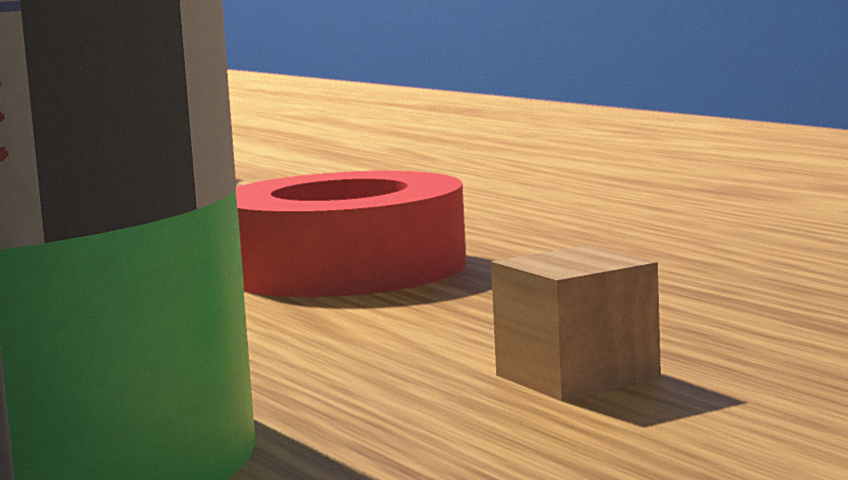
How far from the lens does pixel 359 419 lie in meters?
0.26

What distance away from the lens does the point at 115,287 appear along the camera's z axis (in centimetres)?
20.7

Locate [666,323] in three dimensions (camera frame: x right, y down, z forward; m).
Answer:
(0.047, 0.016, 0.305)

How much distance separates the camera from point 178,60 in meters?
0.21

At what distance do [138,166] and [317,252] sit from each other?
13.6cm

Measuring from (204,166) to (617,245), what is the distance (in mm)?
180

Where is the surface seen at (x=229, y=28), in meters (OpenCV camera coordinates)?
(-0.362, -0.394, 2.959)

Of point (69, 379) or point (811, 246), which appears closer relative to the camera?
point (69, 379)

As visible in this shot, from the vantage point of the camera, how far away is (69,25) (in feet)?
0.65

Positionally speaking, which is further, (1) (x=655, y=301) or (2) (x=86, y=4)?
(1) (x=655, y=301)

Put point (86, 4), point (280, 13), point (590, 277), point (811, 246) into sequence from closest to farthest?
point (86, 4), point (590, 277), point (811, 246), point (280, 13)

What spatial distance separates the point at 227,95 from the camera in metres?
0.23

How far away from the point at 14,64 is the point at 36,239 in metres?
0.02

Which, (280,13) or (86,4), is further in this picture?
(280,13)

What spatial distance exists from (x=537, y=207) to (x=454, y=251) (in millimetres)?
87

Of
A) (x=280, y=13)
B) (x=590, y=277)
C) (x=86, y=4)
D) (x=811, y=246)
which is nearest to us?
(x=86, y=4)

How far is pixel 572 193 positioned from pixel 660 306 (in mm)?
146

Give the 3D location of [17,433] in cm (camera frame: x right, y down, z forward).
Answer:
(-5.1, 2.5, 20.1)

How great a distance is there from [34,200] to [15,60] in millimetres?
17

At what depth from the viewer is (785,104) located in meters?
2.94

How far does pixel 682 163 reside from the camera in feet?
1.67

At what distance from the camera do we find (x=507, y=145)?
57.6 cm

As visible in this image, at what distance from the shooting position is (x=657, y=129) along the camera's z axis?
0.60 meters
